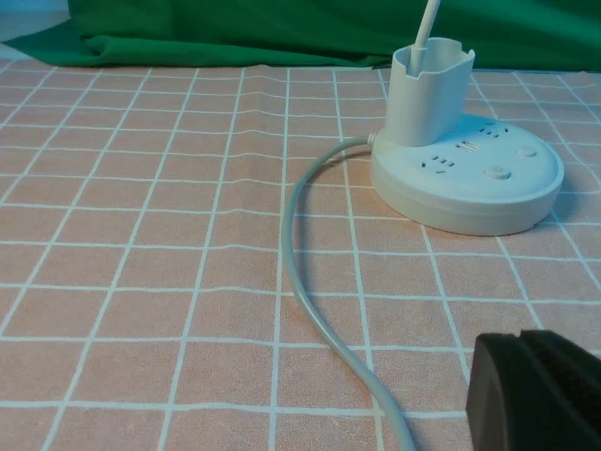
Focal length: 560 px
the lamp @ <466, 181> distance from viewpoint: 37.1 centimeters
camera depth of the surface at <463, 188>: 36.7 centimeters
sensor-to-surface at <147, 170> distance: 43.5 centimeters
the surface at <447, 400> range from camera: 27.0 centimeters
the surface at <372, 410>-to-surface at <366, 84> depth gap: 31.8 centimeters
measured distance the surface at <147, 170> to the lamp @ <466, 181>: 23.5 centimeters
